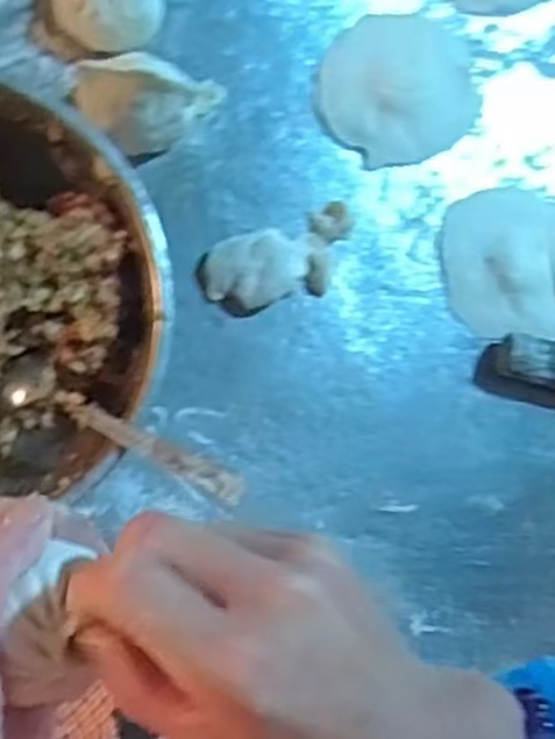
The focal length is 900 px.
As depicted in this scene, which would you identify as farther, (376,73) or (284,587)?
(376,73)

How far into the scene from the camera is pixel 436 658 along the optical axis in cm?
54.7

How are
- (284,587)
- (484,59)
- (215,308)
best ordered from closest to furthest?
(284,587) < (215,308) < (484,59)

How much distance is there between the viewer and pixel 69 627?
288 millimetres

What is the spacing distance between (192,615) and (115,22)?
36.6 cm

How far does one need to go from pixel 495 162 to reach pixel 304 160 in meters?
0.12

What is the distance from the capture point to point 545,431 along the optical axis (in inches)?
22.59

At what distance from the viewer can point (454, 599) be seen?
55.3 centimetres

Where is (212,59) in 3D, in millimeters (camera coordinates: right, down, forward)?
(-40, -184, 545)

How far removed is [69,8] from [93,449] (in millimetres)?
246

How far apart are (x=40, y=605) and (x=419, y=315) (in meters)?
0.33

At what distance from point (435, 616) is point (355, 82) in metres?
0.32

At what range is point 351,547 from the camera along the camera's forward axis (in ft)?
1.78

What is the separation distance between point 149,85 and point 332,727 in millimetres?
346

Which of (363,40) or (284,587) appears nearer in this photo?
(284,587)

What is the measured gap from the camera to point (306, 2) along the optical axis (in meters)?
0.56

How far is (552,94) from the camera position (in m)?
0.59

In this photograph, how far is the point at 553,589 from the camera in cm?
56.9

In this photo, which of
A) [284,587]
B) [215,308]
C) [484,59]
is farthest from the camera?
[484,59]

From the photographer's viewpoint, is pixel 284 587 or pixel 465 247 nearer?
pixel 284 587

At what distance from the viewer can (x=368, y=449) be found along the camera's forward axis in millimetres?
553

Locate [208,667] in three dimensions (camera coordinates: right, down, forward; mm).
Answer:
(-19, 82, 246)

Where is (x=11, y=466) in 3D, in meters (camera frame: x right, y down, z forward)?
(-0.147, 0.053, 0.487)
